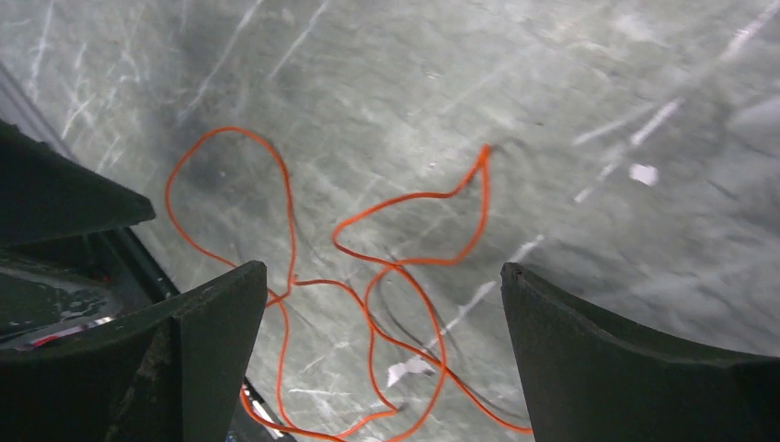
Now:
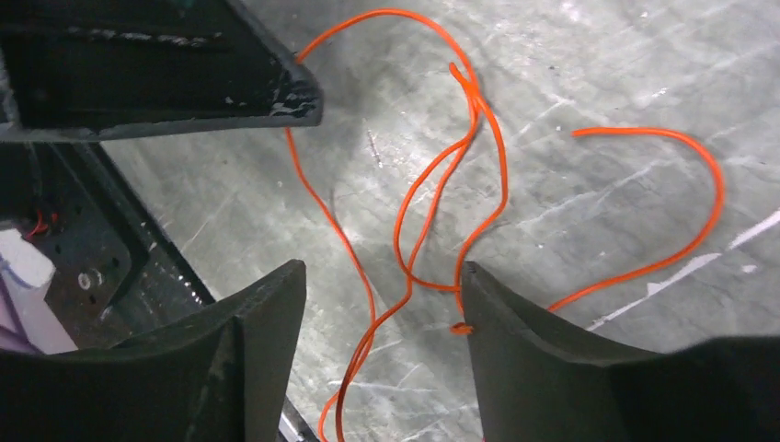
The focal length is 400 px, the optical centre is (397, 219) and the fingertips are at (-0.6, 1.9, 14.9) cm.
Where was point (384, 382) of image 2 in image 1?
[321, 389]
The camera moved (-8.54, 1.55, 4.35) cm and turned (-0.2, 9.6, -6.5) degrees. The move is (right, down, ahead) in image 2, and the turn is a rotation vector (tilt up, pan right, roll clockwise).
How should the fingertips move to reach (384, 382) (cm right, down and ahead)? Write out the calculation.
Match in image 1: (321, 389)
Lens distortion: small
Without the rotation = (321, 389) rotated by (0.2, -9.6, 6.5) degrees = (229, 382)
Disparity in x = 229 - 384 = -155 px
Pixels from centre = 229 - 397 = -168 px
Depth = (focal length × move right - pixels from centre × move ahead) / disparity = (400 × (-8.54) - (-168) × 4.35) / (-155) = (-3416 - (-730.8)) / (-155) = -2685.2 / (-155) = 17.3 cm
Right of the camera = (x - centre x) × depth / focal length = (384 - 397) × 17.3 / 400 = -0.6 cm
Down from the camera = (y - centre y) × depth / focal length = (382 - 219) × 17.3 / 400 = 7.0 cm
Offset = (right, down, depth) - fingertips = (-0.6, 7.0, 17.3) - (-0.6, 1.9, 14.9) = (0.0, 5.1, 2.4) cm
If I closed now, would that point be between the fingertips? no
